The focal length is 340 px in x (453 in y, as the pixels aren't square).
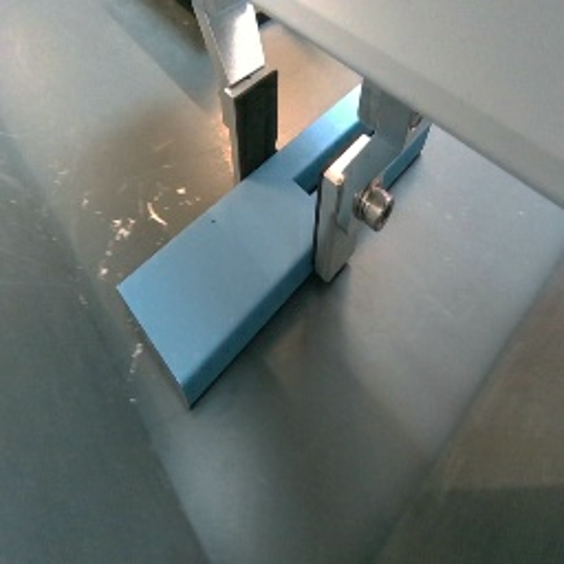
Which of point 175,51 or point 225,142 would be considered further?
point 175,51

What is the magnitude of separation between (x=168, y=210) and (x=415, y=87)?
0.389 feet

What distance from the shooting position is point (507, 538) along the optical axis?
0.253 ft

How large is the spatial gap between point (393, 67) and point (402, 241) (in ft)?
0.297

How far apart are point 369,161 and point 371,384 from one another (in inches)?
2.32

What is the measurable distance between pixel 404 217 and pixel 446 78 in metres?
0.100

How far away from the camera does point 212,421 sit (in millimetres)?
116

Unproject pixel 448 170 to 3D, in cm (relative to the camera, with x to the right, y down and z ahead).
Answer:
(8.8, -4.3, 17.4)

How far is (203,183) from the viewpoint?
16.6 cm

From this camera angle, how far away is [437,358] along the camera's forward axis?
127 millimetres

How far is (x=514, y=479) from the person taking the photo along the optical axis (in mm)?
86

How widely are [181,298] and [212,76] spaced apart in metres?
0.128

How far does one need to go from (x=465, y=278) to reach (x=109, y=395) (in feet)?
0.457

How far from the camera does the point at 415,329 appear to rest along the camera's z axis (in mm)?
133

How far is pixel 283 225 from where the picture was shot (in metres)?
0.144

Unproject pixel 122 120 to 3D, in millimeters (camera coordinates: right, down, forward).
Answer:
(-84, -67, 187)

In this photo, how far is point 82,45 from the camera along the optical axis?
0.221 m

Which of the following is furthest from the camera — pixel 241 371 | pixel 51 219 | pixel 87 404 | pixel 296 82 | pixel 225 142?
pixel 296 82

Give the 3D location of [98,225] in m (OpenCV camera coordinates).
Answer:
(-0.079, -0.019, 0.153)

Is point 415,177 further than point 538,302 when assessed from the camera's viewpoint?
Yes

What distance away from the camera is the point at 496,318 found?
0.136 metres

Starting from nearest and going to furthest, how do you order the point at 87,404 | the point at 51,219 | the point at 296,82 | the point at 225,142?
the point at 87,404
the point at 51,219
the point at 225,142
the point at 296,82

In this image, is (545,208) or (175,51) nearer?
(545,208)
